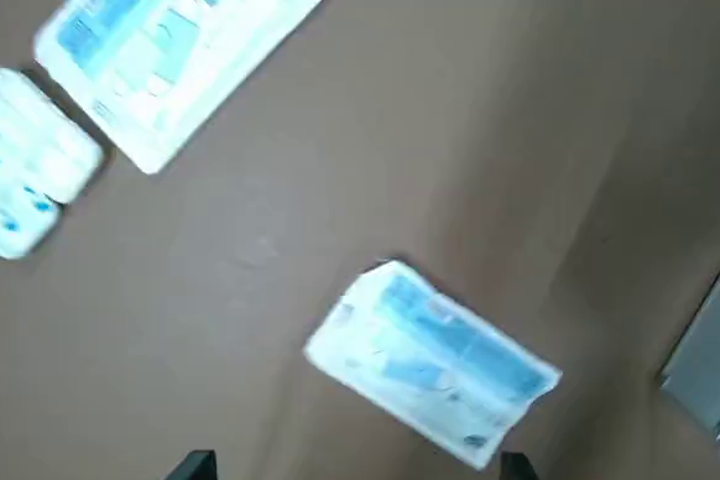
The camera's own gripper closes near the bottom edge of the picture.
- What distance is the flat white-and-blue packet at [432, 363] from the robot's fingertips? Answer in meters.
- About 0.358 m from the flat white-and-blue packet at [432, 363].
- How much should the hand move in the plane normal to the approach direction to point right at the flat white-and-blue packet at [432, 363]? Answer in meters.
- In the end effector's frame, pointing the fingers straight at the flat white-and-blue packet at [432, 363] calls for a shift of 0.050 m right and 0.058 m down.
